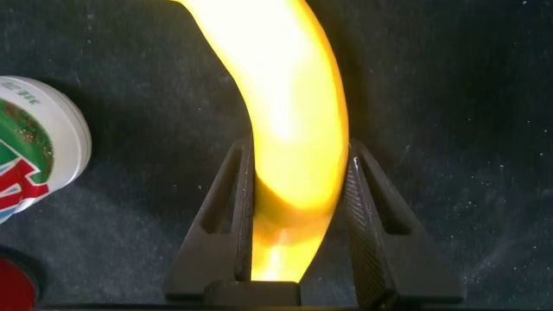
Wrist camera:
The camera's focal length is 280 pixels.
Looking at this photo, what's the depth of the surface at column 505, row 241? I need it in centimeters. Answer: ~12.6 cm
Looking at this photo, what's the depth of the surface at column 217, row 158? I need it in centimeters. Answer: ~12.4 cm
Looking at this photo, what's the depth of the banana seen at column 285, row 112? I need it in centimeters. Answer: ~9.5 cm
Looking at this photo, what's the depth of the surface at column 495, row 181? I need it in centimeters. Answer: ~11.6 cm
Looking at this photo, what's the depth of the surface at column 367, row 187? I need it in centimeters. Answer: ~9.2 cm
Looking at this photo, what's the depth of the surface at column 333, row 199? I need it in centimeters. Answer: ~10.6 cm
